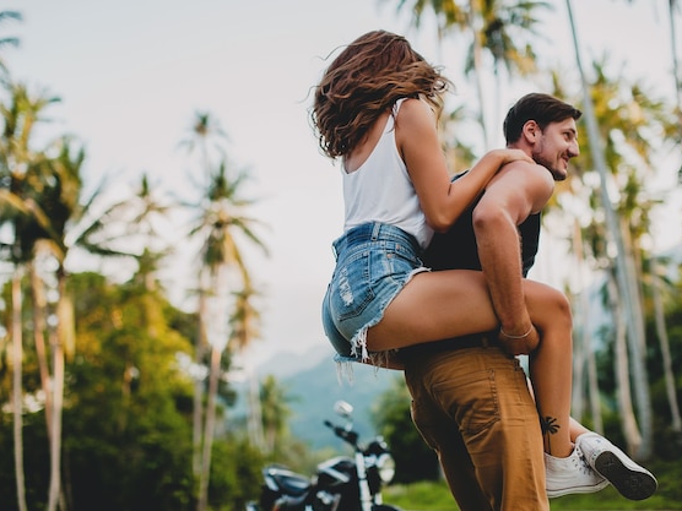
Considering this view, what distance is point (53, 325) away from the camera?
102 ft

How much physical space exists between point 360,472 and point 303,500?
1075mm

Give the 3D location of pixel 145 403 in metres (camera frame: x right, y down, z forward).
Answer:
(-8.90, 6.75, 32.19)

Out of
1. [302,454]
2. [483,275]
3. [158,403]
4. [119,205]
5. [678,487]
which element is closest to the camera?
[483,275]

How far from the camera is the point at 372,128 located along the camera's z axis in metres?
1.86

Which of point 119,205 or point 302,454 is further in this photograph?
point 302,454

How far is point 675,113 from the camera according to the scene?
2506cm

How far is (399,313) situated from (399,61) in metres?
0.69

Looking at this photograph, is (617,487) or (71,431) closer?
(617,487)

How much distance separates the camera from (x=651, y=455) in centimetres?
1789

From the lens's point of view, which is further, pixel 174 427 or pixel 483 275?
pixel 174 427

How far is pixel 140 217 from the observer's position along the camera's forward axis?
3177cm

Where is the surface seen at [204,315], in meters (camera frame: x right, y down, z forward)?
(-6.31, 2.77, 32.63)

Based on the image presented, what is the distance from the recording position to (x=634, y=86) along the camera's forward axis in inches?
1063

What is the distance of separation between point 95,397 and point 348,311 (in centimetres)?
3120

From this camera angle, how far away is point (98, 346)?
33.0 meters

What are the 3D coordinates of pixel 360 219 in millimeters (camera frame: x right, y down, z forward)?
(49, -92, 1818)

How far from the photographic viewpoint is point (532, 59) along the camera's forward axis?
2561 cm

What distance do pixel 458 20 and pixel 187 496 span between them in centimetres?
2055

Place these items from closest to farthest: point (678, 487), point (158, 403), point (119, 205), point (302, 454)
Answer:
1. point (678, 487)
2. point (119, 205)
3. point (158, 403)
4. point (302, 454)

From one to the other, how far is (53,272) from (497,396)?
2617cm

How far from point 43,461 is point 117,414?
3255 millimetres

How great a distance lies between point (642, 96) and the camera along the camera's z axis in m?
27.0
